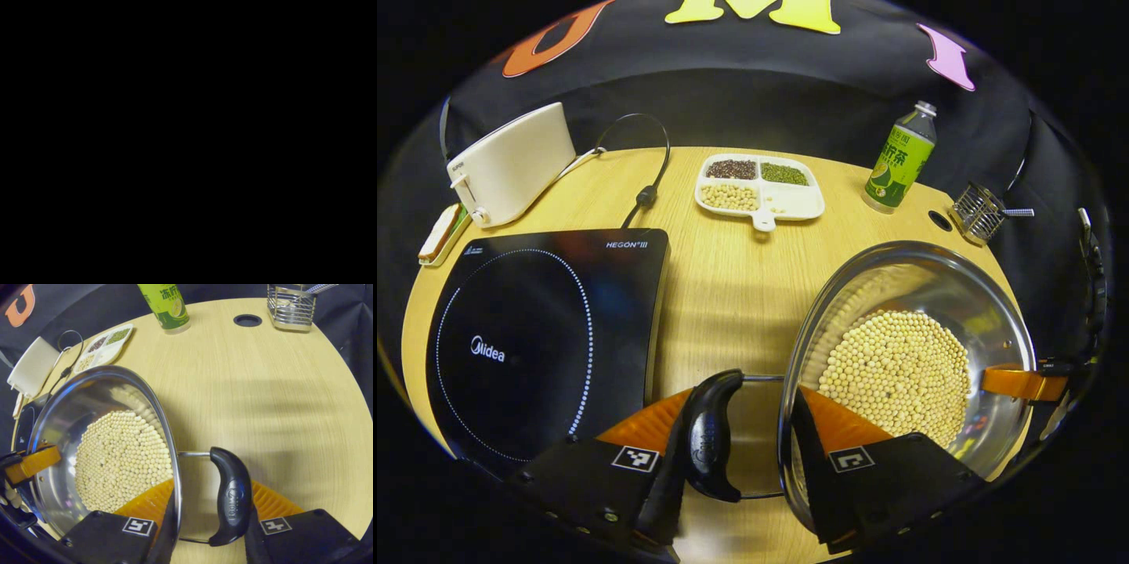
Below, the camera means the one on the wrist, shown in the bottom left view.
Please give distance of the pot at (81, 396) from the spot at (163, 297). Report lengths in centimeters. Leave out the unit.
22.1
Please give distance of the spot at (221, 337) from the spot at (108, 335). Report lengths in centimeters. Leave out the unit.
31.4
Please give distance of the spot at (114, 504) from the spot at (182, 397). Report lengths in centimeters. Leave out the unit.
18.4
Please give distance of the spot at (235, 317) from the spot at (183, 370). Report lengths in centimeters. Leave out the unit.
18.2
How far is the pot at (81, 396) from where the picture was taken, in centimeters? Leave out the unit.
20.2
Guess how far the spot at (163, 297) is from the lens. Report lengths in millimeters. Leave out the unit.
194
